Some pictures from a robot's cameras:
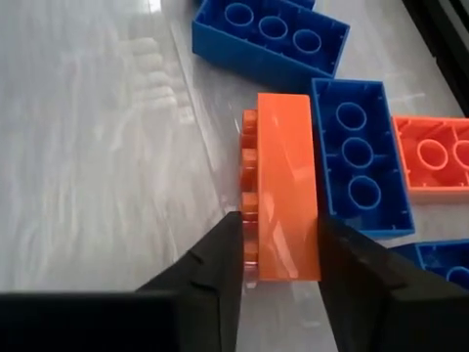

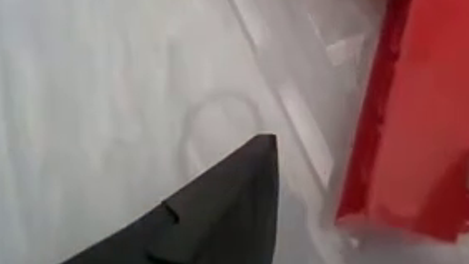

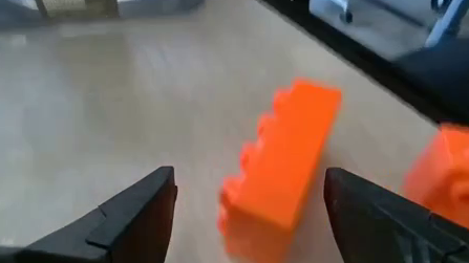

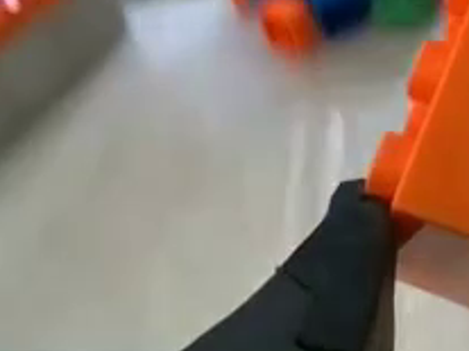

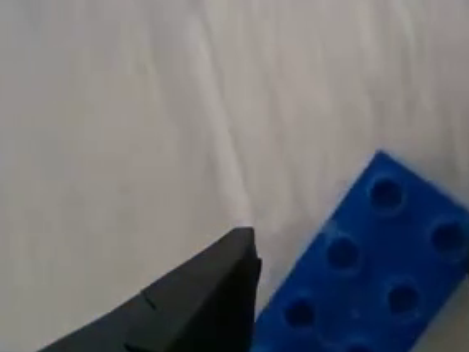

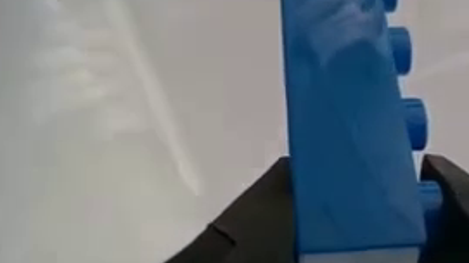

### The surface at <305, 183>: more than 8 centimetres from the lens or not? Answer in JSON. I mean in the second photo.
{"result": true}

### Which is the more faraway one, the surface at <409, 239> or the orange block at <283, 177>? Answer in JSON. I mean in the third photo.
{"result": "orange block at <283, 177>"}

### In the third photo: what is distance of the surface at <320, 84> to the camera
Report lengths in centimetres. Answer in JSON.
{"result_cm": 18.3}

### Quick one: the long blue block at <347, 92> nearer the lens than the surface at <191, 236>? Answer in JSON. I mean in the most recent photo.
{"result": true}

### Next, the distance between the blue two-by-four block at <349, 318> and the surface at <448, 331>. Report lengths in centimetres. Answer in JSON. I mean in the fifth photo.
{"result_cm": 3.5}

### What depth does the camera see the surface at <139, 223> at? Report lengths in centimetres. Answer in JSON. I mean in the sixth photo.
{"result_cm": 23.4}

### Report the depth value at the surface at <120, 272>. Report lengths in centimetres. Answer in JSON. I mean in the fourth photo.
{"result_cm": 41.3}

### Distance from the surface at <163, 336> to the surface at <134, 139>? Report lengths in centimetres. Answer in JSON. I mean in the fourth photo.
{"result_cm": 15.3}

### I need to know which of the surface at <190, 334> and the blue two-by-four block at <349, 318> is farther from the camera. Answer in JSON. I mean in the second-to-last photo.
{"result": "blue two-by-four block at <349, 318>"}

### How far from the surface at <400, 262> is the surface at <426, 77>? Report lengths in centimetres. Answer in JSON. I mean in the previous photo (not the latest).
{"result_cm": 5.1}

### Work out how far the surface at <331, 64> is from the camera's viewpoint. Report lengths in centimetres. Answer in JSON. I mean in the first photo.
{"result_cm": 13.7}

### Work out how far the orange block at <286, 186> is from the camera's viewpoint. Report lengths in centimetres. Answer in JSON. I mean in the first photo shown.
{"result_cm": 10.4}

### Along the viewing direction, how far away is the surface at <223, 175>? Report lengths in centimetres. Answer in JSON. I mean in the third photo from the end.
{"result_cm": 43.3}

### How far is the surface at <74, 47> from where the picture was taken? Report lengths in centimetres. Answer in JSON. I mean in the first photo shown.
{"result_cm": 15.0}

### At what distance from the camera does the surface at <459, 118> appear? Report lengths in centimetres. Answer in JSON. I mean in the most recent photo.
{"result_cm": 29.7}

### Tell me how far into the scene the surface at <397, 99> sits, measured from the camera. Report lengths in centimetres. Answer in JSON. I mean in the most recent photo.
{"result_cm": 9.0}

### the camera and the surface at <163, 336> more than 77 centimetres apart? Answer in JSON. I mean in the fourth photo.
{"result": false}

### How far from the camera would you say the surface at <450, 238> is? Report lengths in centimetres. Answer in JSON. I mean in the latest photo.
{"result_cm": 8.3}

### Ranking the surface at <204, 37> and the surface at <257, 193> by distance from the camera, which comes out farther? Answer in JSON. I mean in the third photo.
{"result": "surface at <204, 37>"}

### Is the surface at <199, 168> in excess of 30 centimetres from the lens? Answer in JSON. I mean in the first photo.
{"result": false}

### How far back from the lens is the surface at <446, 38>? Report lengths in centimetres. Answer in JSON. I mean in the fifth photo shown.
{"result_cm": 12.8}

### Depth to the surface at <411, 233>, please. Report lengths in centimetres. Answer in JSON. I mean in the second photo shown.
{"result_cm": 10.3}

